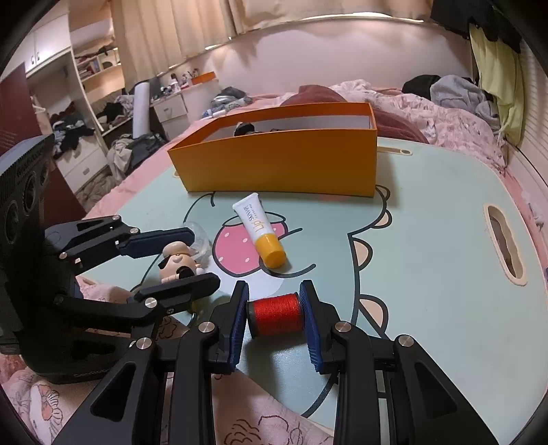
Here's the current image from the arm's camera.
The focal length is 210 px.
Q: The yellow cap located at (269, 248) width?
A: 0.6 inches.
Q: Roughly how long would you say the yellow cap located at (269, 248) is?
A: 1.0 inches.
Q: Find the real distance, not the image one, between the box located at (322, 149) and the spool located at (274, 316).
A: 5.4 inches.
Q: Find which of the yellow cap located at (269, 248) and the box located at (322, 149) lies farther from the camera.
A: The box.
